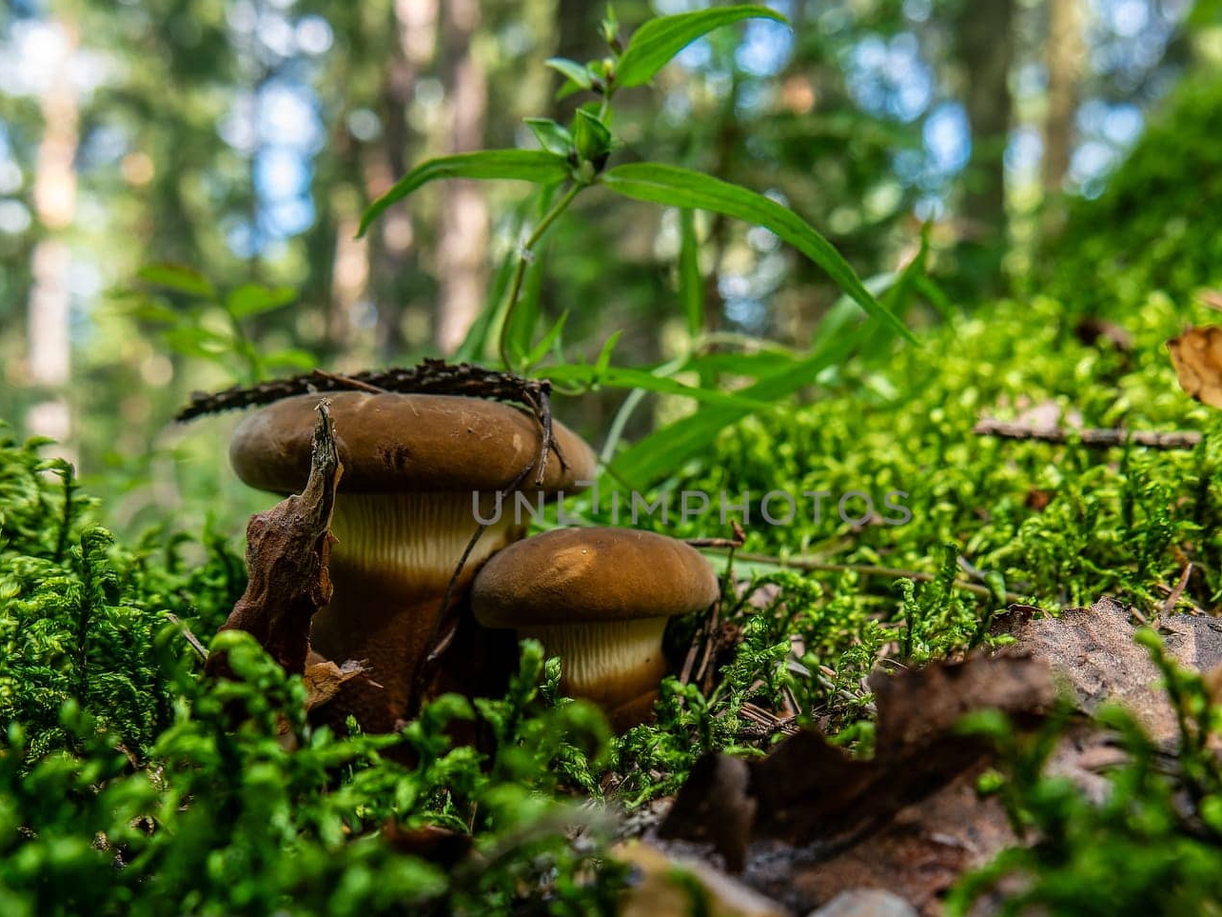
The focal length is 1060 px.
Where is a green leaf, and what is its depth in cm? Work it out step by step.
Position in the image: (754, 213)
Edge pixels: (617, 168), (916, 341)
Size in pixels = √((916 - 617)² + (341 - 168)²) = 345 px
Real size ≈ 7.2 cm
Depth = focal length × real size / size in pixels = 1060 × 7.2 / 345 = 22.1 cm
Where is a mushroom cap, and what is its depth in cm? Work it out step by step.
Position in the image: (405, 444)
Edge pixels: (235, 440), (591, 449)
Size in pixels = √((591 - 235)² + (449 - 440)²) = 356 px
Real size ≈ 6.9 cm
Depth = focal length × real size / size in pixels = 1060 × 6.9 / 356 = 20.5 cm
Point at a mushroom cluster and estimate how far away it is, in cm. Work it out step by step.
Position in the image: (500, 574)
Edge pixels: (235, 432), (664, 657)
Size in pixels = √((664 - 235)² + (657 - 432)²) = 484 px
Real size ≈ 9.7 cm
Depth = focal length × real size / size in pixels = 1060 × 9.7 / 484 = 21.2 cm
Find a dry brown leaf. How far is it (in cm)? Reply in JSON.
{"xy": [1132, 667], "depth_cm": 17.2}
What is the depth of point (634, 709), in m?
0.22
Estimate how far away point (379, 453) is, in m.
0.20
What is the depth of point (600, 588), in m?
0.20
